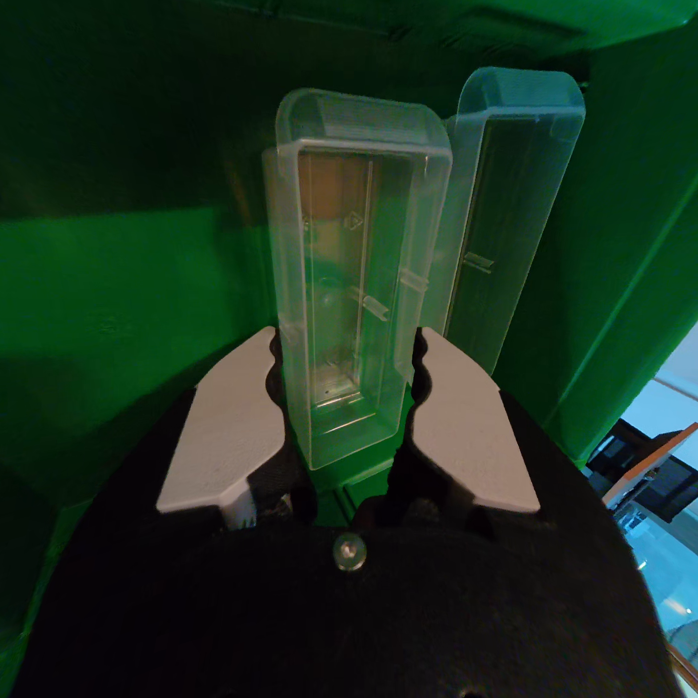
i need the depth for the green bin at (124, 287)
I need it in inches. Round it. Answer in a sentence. The depth of the green bin at (124, 287) is 4 in.
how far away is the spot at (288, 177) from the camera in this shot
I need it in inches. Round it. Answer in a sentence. The depth of the spot at (288, 177) is 3 in.
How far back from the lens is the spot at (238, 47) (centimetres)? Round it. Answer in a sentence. Along the camera's viewing axis, the spot at (238, 47) is 9 cm out.
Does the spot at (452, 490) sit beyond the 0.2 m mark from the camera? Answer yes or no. no
